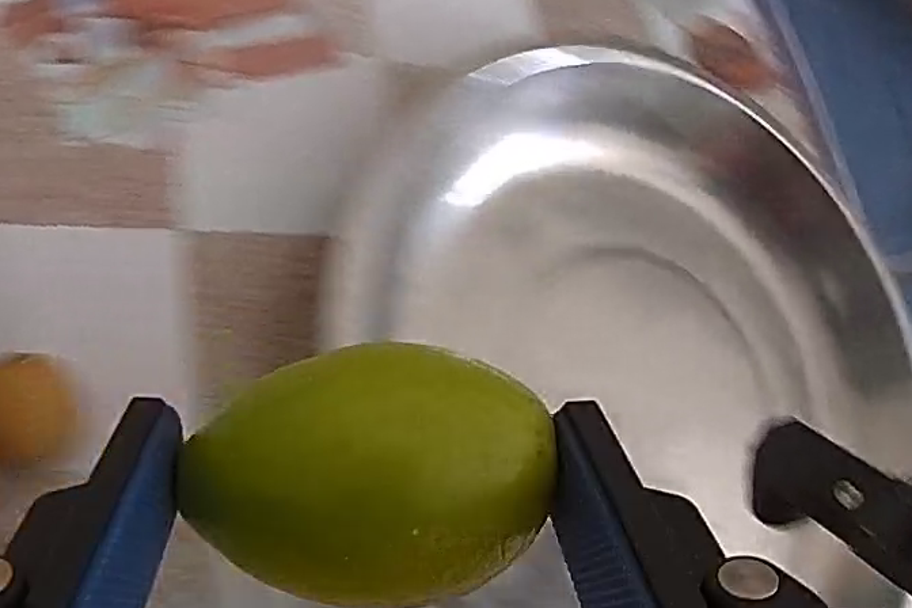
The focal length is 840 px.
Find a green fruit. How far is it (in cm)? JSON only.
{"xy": [373, 474], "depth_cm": 10.2}
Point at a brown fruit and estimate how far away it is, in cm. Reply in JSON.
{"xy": [26, 418], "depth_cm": 16.3}
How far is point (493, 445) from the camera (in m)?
0.106
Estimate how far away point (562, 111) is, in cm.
26.7
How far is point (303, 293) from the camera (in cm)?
22.3
